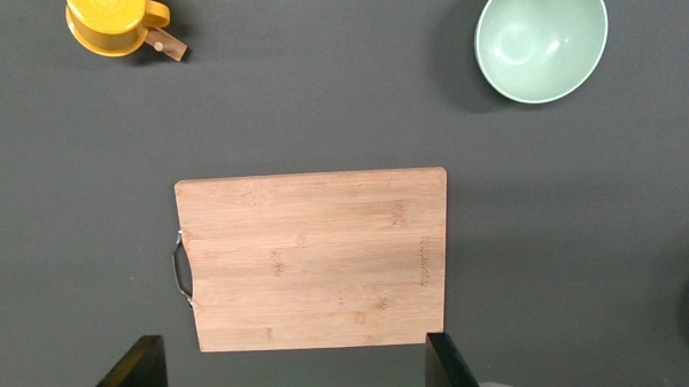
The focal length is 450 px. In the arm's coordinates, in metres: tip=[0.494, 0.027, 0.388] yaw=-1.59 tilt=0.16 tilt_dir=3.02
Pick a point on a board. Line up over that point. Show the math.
Board: at (327, 258)
Where the gripper would land: (321, 168)
Error right in the image ≈ 0.006 m
Error up in the image ≈ -0.114 m
Image right, in the arm's axes = (cos(yaw), sin(yaw)) = (cos(-1.59), sin(-1.59)) = (-0.019, -1.000)
Image up, in the arm's axes = (-sin(yaw), cos(yaw)) = (1.000, -0.019)
Move = error right · image right + error up · image up = 0.006 · (-0.019, -1.000) + (-0.114) · (1.000, -0.019) = (-0.114, -0.004) m
Goal = tip + move = (0.494, 0.027) + (-0.114, -0.004) = (0.380, 0.023) m
Distance to move = √((-0.114)² + (-0.004)²) = 0.114 m
Lined up already (within 0.02 m)? 0.114 ≥ 0.02, so no
